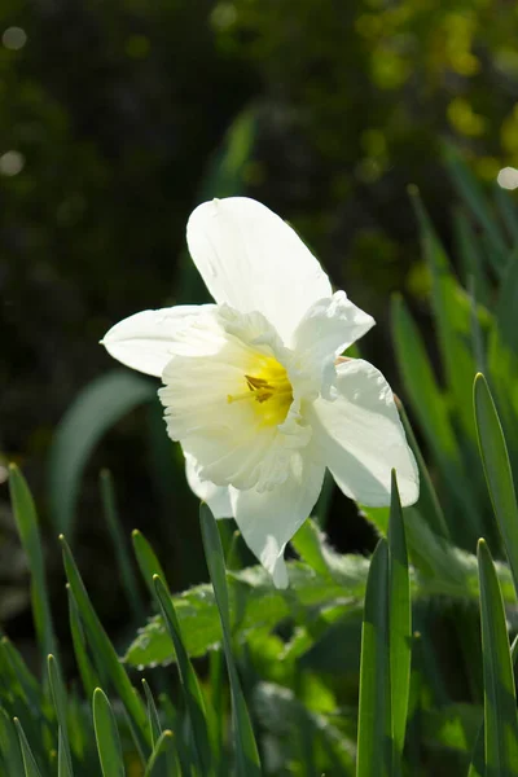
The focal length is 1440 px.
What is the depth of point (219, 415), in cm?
38.1
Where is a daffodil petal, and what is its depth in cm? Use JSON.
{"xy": [364, 437], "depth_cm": 35.4}
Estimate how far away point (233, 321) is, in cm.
36.3
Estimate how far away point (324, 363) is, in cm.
34.4
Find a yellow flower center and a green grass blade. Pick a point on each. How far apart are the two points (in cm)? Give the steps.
Yellow flower center: pixel (267, 390), depth ≈ 38.1 cm
Green grass blade: pixel (399, 620), depth ≈ 34.6 cm
Difference across the image ≈ 6.4 cm
Depth difference = 38.1 − 34.6 = 3.5 cm
Total distance = √(difference across the image² + depth difference²) = √(6.4² + 3.5²) = 7.3 cm
